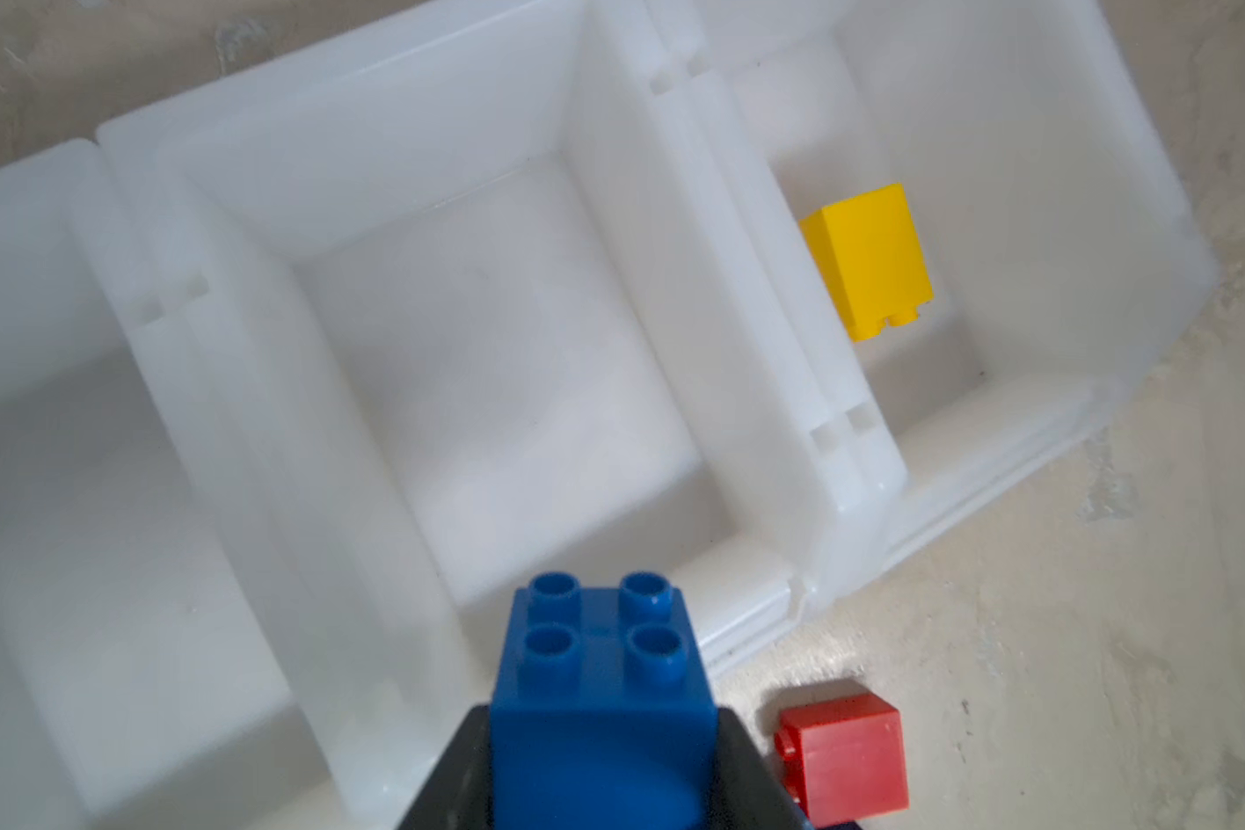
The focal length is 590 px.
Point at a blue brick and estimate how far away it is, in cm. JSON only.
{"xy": [604, 717], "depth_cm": 8.1}
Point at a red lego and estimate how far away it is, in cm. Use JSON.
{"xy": [839, 739], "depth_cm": 20.4}
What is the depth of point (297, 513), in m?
0.12
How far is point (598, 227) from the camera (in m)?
0.21
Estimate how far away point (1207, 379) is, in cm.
25.6
